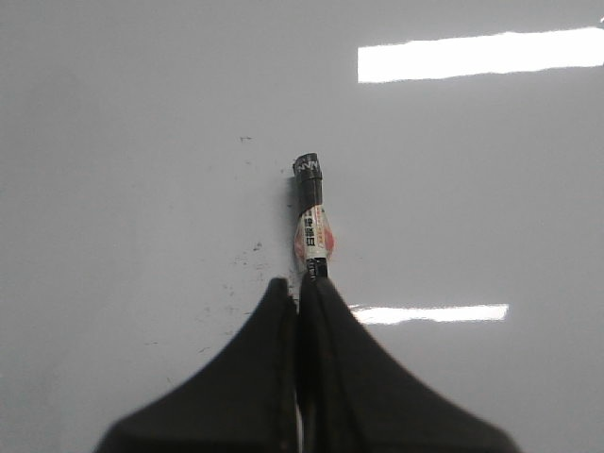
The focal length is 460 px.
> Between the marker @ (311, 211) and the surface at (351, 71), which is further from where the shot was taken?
The surface at (351, 71)
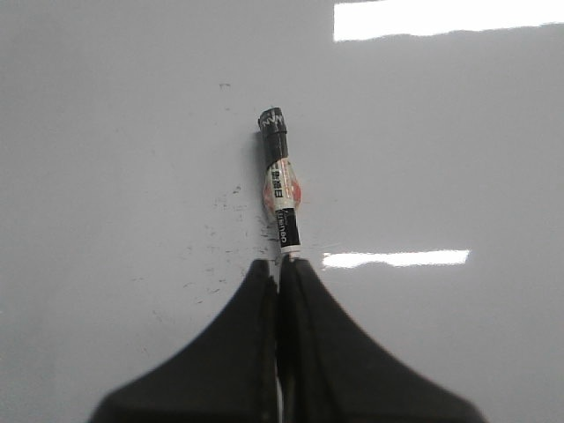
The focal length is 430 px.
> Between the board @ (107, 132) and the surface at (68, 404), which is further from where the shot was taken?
The board @ (107, 132)
